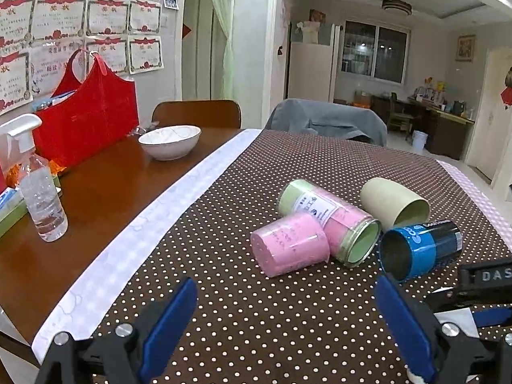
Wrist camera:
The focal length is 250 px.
If the white bowl seen at column 161, row 148 were nudged away from the picture's centre line, which way would it travel, right or left?
left
To reach the beige cup seen at column 394, row 204 starting at the pink cup seen at column 293, row 242, which would be the wrong way to move in the image, left or right?
left
Within the frame, could more equal-width items be lined up side by side to the left of the beige cup seen at column 394, row 204 than to its right?
yes
Would cropping away the left half of this picture keep the white bowl seen at column 161, row 148 in view?
no
